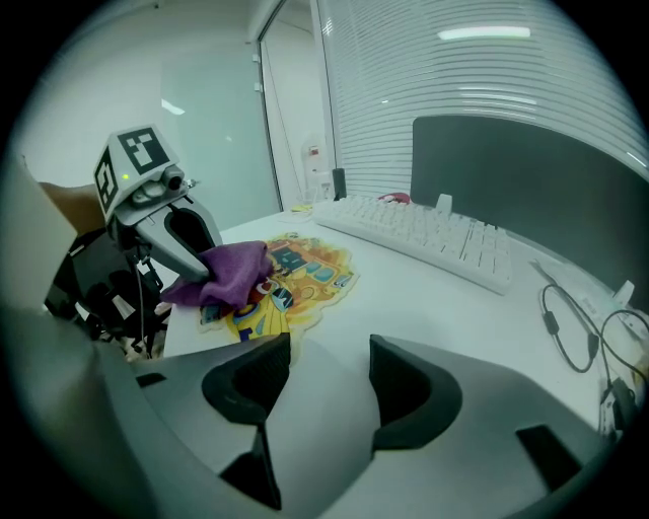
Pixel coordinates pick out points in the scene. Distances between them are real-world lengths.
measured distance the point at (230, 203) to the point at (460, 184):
159.0 cm.
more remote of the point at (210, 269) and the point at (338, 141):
The point at (338, 141).
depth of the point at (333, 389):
8.2 cm.
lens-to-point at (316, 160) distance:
161.5 cm.
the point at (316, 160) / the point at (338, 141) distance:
123.1 cm.
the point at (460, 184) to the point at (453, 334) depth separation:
17.7 cm.
